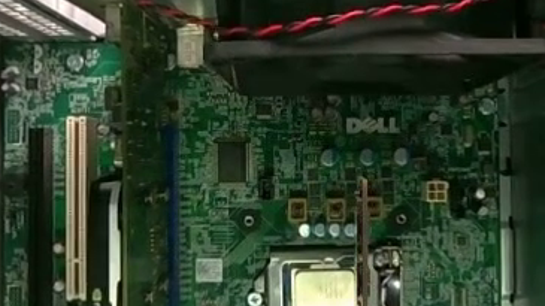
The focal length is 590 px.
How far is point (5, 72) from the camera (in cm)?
28.7
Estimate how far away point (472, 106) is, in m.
0.296
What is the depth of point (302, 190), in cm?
29.2
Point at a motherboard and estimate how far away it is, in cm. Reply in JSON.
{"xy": [185, 229], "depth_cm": 29.0}
